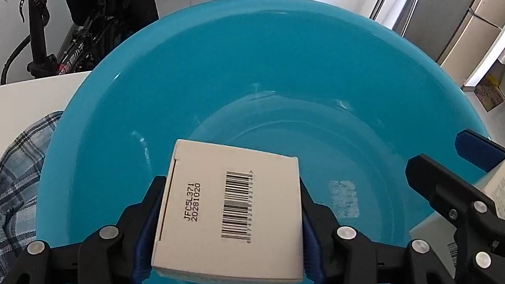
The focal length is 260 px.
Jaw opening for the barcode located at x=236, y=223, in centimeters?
1.1 cm.
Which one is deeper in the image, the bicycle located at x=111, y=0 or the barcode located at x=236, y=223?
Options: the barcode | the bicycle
the bicycle
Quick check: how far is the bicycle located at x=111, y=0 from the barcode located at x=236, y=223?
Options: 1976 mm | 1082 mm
1082 mm
